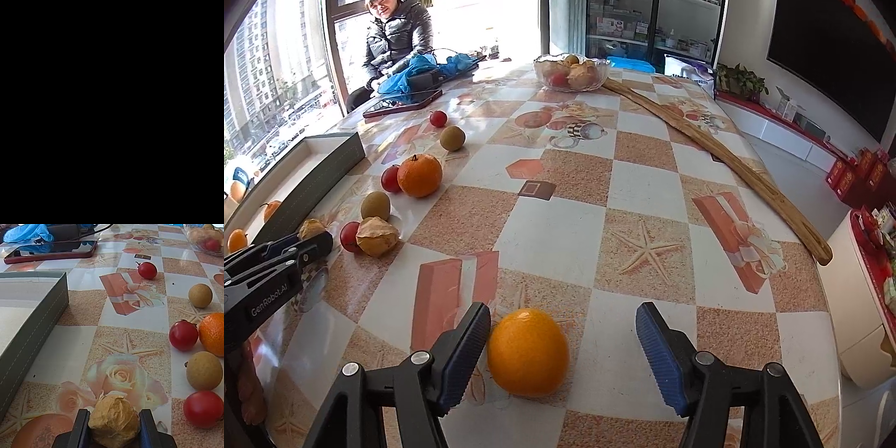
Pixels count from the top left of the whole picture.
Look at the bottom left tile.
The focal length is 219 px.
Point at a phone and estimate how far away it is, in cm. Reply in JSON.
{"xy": [51, 251], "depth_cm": 32.5}
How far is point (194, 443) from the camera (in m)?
0.117
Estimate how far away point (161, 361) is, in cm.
16.1
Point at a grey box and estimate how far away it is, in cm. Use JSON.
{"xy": [34, 336], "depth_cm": 15.6}
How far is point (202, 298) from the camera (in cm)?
19.8
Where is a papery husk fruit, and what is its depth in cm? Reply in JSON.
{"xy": [114, 428], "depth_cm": 10.2}
